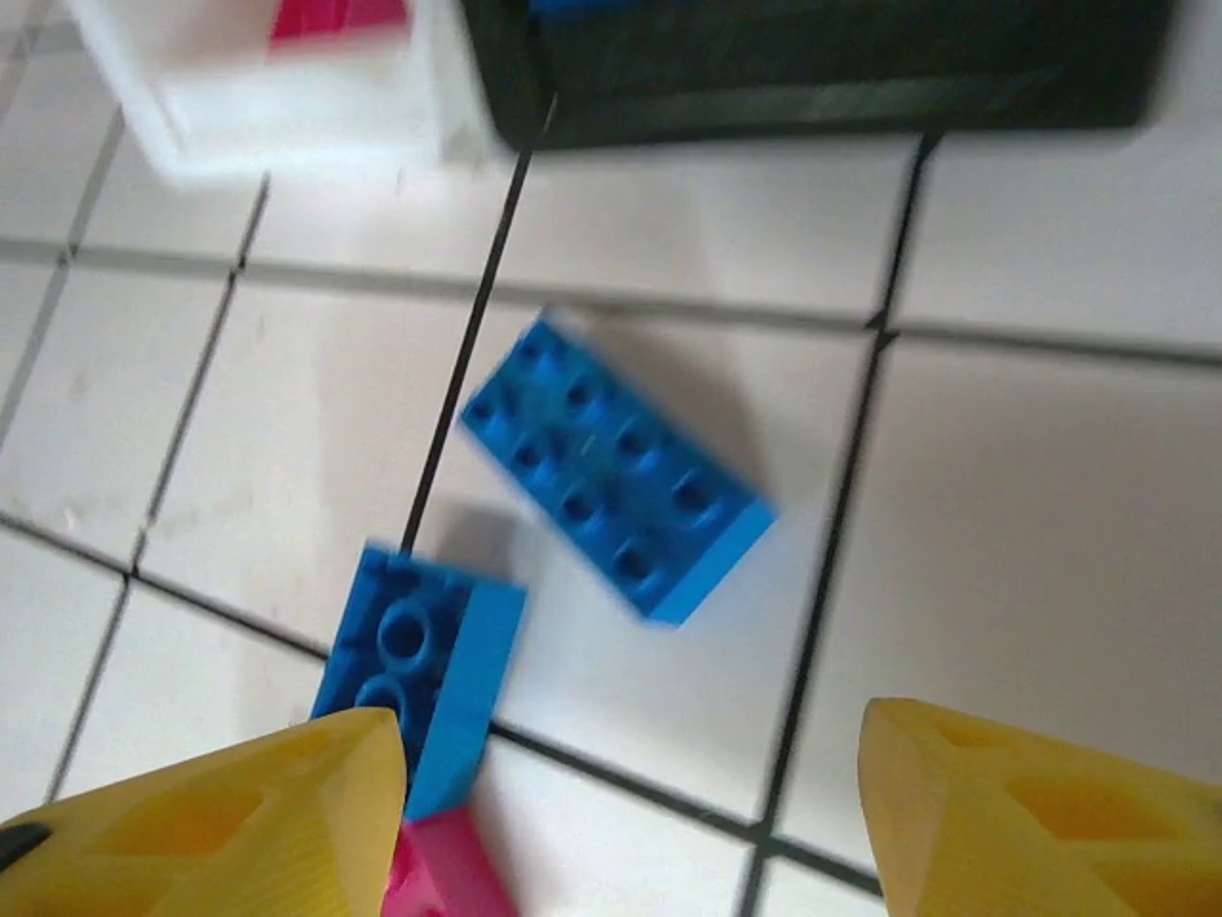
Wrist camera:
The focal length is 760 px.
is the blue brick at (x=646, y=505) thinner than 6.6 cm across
yep

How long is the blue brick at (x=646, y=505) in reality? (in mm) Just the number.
65

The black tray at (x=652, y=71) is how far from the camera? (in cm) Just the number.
14.1

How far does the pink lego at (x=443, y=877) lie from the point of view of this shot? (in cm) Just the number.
14.4

